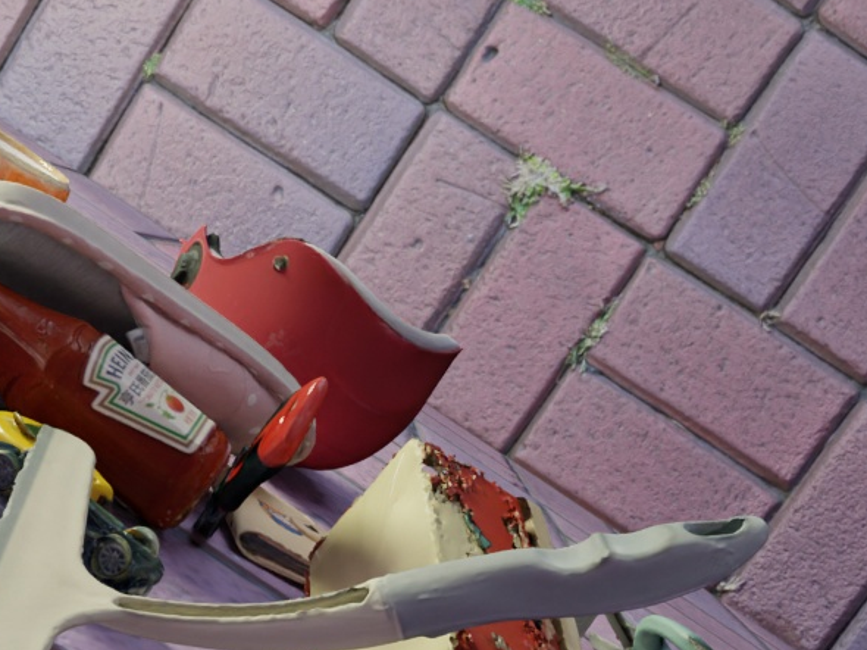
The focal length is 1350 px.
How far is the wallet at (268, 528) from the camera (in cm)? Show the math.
Edge pixels: (225, 518), (307, 582)
Physical size: about 6.0 cm
Apparent size = sqrt((307 - 225)^2 + (582 - 518)^2) = 104 px
Distance = focal length * physical size / apparent size = 1350 * 6.0 / 104 = 77.9 cm
